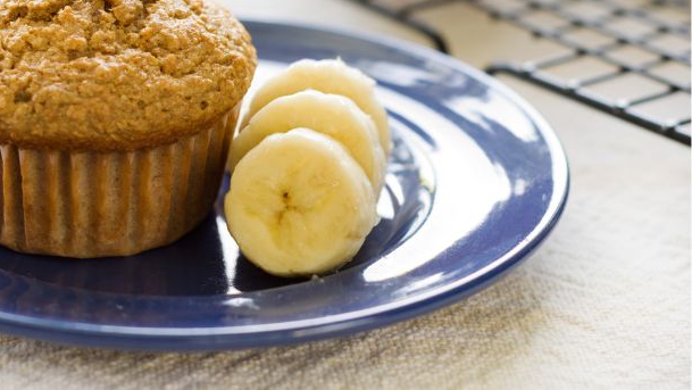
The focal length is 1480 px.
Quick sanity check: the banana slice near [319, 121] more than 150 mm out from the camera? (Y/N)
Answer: Y.
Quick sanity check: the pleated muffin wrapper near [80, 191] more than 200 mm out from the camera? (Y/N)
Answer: Y.
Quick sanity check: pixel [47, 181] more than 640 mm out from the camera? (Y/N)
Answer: N.
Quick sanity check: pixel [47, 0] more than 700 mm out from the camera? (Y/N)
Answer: N.
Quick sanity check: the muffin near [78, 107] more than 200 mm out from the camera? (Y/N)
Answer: Y.
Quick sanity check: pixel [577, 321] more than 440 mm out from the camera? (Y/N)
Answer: N.
